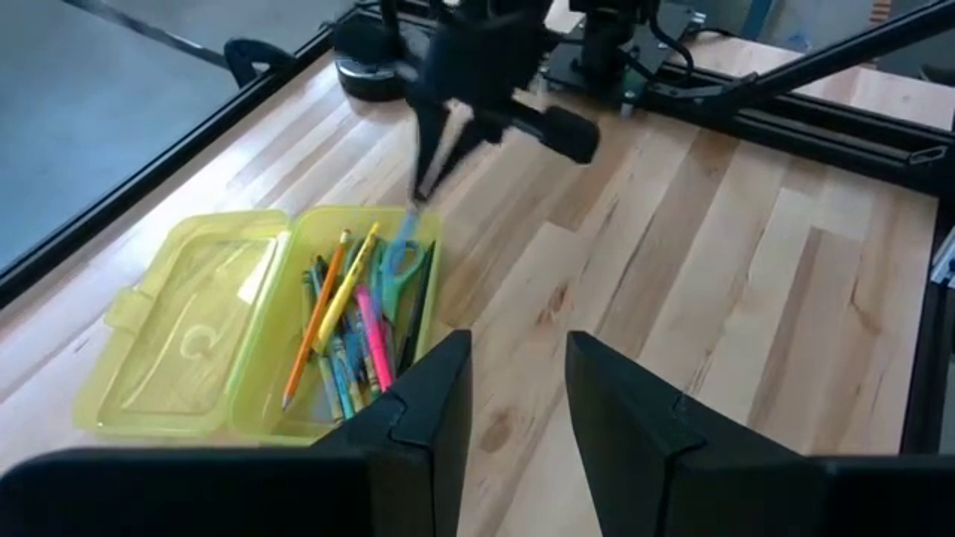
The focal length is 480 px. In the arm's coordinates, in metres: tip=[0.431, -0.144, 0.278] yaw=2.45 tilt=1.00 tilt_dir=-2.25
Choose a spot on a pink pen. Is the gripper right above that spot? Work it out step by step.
Pink pen: pixel (373, 330)
Going straight down, the gripper lands: below the picture
Gap right in the picture ≈ -0.105 m
Gap up in the picture ≈ 0.155 m
Picture right, in the arm's axes = (cos(yaw), sin(yaw)) = (cos(2.45), sin(2.45)) = (-0.770, 0.638)
Picture up, in the arm's axes = (-sin(yaw), cos(yaw)) = (-0.638, -0.770)
Move = gap right * picture right + gap up * picture up = -0.105 * (-0.770, 0.638) + 0.155 * (-0.638, -0.770) = (-0.018, -0.186) m
Goal = tip + move = (0.431, -0.144) + (-0.018, -0.186) = (0.413, -0.330) m
Length of the move = sqrt((-0.018)^2 + (-0.186)^2) = 0.187 m
Lined up (within 0.02 m)? 0.187 >= 0.02, so no
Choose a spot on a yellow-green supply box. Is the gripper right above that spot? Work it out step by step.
Yellow-green supply box: pixel (190, 373)
Going straight down, the gripper lands: below the picture
Gap right in the picture ≈ -0.265 m
Gap up in the picture ≈ 0.130 m
Picture right, in the arm's axes = (cos(yaw), sin(yaw)) = (cos(2.45), sin(2.45)) = (-0.770, 0.638)
Picture up, in the arm's axes = (-sin(yaw), cos(yaw)) = (-0.638, -0.770)
Move = gap right * picture right + gap up * picture up = -0.265 * (-0.770, 0.638) + 0.130 * (-0.638, -0.770) = (0.121, -0.269) m
Goal = tip + move = (0.431, -0.144) + (0.121, -0.269) = (0.552, -0.413) m
Length of the move = sqrt(0.121^2 + (-0.269)^2) = 0.295 m
Lined up (within 0.02 m)? 0.295 >= 0.02, so no
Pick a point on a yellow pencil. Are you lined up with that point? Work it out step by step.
Yellow pencil: pixel (336, 308)
Going straight down, the gripper lands: below the picture
Gap right in the picture ≈ -0.140 m
Gap up in the picture ≈ 0.176 m
Picture right, in the arm's axes = (cos(yaw), sin(yaw)) = (cos(2.45), sin(2.45)) = (-0.770, 0.638)
Picture up, in the arm's axes = (-sin(yaw), cos(yaw)) = (-0.638, -0.770)
Move = gap right * picture right + gap up * picture up = -0.140 * (-0.770, 0.638) + 0.176 * (-0.638, -0.770) = (-0.004, -0.225) m
Goal = tip + move = (0.431, -0.144) + (-0.004, -0.225) = (0.427, -0.369) m
Length of the move = sqrt((-0.004)^2 + (-0.225)^2) = 0.225 m
Lined up (within 0.02 m)? 0.225 >= 0.02, so no
